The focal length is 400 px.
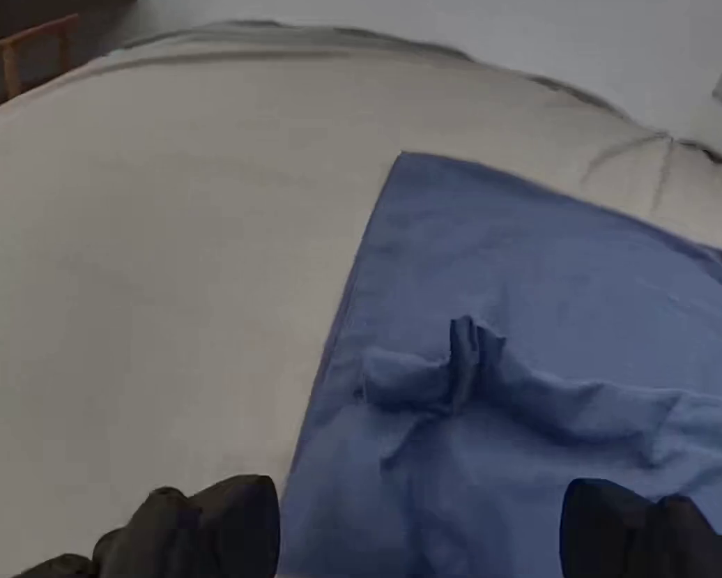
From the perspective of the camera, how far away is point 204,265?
24.6cm

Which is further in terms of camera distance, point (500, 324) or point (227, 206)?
point (227, 206)

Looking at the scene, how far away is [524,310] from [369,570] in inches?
7.35

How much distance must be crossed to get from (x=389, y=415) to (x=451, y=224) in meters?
0.184

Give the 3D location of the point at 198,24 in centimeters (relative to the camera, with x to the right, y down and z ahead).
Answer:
(-56.0, -85.6, 105.5)

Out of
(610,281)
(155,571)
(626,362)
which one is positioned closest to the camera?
(155,571)

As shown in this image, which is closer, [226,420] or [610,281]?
[226,420]

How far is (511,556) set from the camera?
0.133 metres

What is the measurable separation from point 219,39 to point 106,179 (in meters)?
0.668

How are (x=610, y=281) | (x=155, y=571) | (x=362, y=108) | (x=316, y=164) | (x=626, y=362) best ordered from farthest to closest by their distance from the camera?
(x=362, y=108) → (x=316, y=164) → (x=610, y=281) → (x=626, y=362) → (x=155, y=571)

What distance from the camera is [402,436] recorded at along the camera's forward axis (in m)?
0.171

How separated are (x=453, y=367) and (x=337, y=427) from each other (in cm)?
6.2

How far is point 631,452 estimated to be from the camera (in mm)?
150

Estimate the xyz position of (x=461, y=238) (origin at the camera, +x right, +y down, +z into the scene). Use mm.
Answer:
(77, -39, 298)

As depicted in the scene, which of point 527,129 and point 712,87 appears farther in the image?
point 712,87

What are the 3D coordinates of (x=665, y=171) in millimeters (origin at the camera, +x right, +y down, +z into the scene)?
(587, -244, 598)

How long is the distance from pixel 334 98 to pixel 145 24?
1.120 meters

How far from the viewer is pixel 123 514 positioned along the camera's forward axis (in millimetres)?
133

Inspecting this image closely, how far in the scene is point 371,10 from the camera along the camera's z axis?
0.969 m

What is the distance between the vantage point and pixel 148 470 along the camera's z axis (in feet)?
0.489

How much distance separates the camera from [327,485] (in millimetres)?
153

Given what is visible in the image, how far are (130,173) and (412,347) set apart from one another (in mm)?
298

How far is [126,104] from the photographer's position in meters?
0.451
